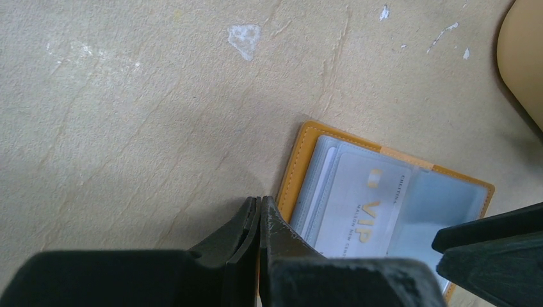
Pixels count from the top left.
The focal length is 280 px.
- end effector lateral offset to the pale credit card at (370, 182) (millimeters; count right as positive): +62
- lateral correction for the card holder at (445, 197): right
- sensor-to-pale credit card at (370, 182) distance (millimeters): 157
